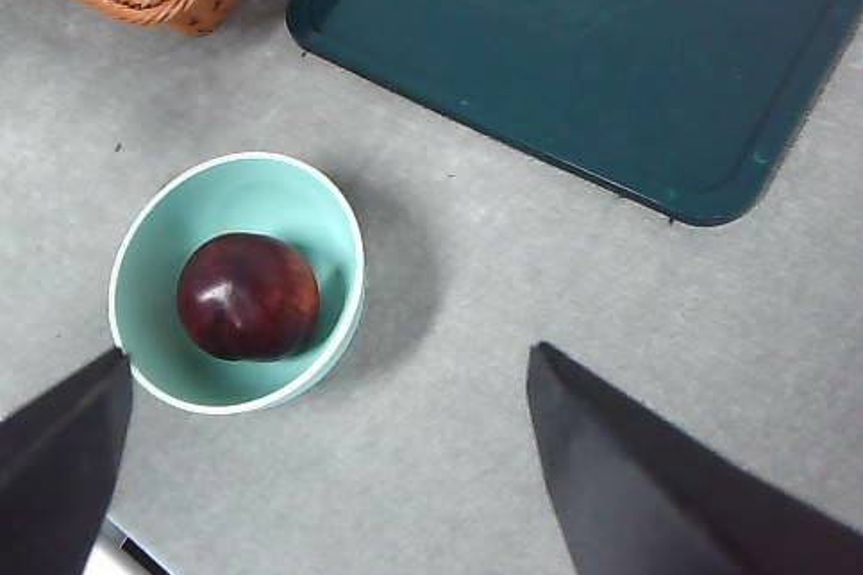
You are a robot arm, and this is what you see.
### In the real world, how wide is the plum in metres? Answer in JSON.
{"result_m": 0.065}

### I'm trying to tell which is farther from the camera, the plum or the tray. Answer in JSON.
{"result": "tray"}

